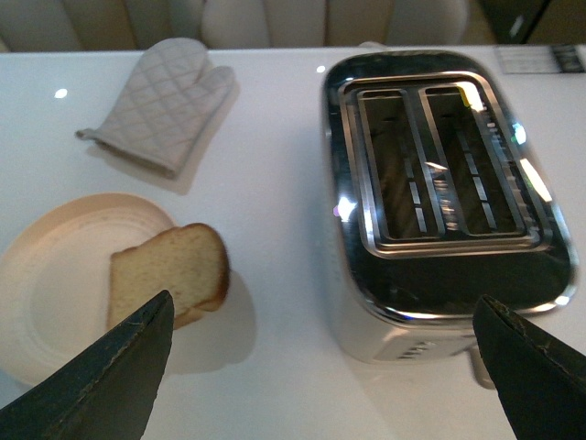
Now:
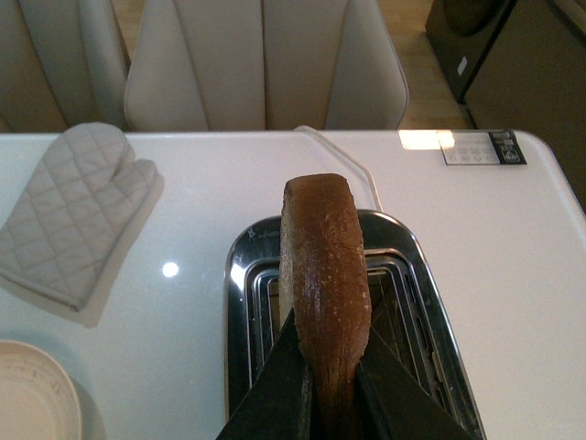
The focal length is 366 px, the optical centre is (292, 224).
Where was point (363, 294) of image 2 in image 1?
on the gripper
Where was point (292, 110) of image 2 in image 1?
[351, 40]
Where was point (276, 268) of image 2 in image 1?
[368, 86]
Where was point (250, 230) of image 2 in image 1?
[341, 62]
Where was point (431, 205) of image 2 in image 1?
hidden
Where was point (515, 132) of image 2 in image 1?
[578, 45]
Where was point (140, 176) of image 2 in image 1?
[221, 78]
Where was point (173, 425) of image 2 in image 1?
[257, 268]
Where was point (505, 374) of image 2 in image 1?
hidden
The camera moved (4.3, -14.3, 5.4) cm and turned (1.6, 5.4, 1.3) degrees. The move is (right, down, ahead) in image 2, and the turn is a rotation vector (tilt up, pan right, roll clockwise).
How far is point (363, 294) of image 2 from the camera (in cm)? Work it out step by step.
Match in image 1: it moves with the camera, so can't triangulate
Estimated depth ≈ 7.9 cm
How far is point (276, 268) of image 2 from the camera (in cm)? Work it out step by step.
Match in image 1: (368, 86)
Lens distortion: small
With the camera's turn undone = (368, 86) rotated by (-1.6, -5.4, -1.3) degrees = (329, 98)
Parallax in y = 98 − 268 = -170 px
Pixels from centre = 98 − 224 = -126 px
Depth = (focal length × move down − pixels from centre × move ahead) ÷ parallax = (366 × (-14.3) − (-126) × 5.4) ÷ (-170) = (-5233.8 − (-680.4)) ÷ (-170) = -4553.4 ÷ (-170) = 26.8 cm
